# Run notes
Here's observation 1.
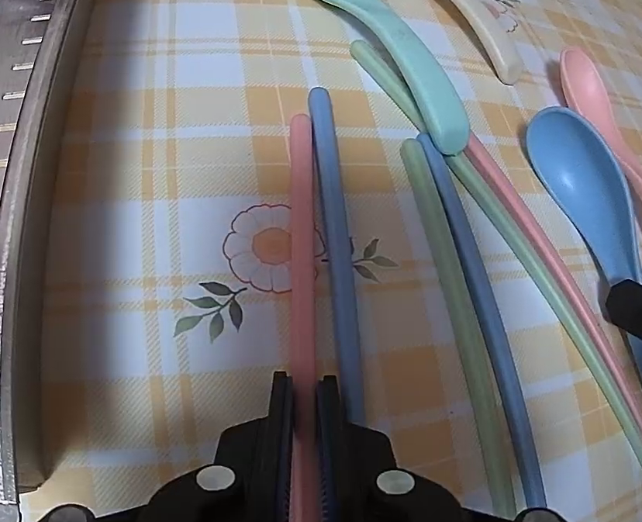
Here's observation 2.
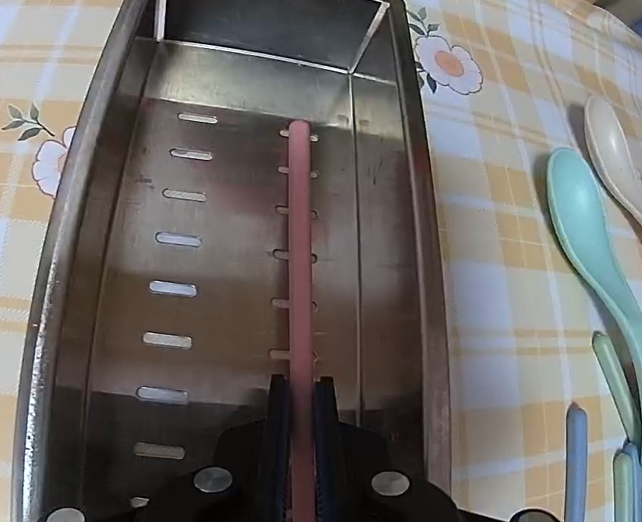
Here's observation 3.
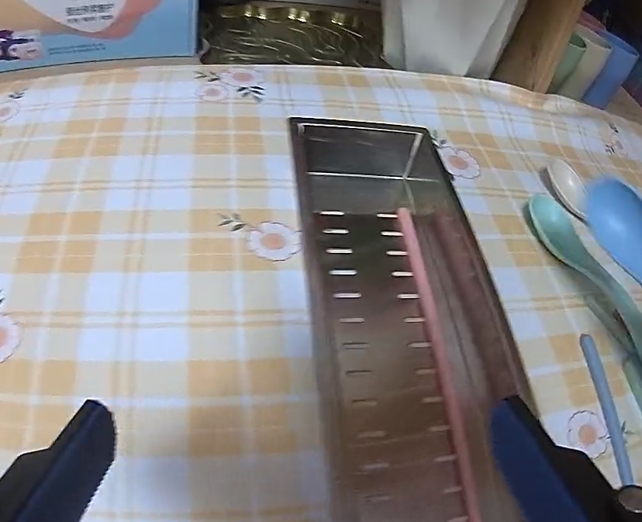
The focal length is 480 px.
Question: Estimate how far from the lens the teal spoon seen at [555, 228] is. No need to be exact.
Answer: 13 inches.

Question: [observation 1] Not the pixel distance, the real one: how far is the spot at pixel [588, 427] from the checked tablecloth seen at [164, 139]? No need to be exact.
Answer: 7 inches.

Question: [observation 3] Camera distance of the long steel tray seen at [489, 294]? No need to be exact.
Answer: 9 inches.

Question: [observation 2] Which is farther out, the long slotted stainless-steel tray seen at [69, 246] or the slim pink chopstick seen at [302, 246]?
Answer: The slim pink chopstick.

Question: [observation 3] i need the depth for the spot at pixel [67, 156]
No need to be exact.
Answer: 12 inches.

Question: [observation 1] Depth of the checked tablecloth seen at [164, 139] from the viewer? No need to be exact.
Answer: 6 inches.

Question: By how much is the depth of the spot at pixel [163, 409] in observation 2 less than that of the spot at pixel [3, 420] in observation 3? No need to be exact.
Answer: 2 inches.

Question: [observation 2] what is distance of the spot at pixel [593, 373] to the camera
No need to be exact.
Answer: 7 inches.

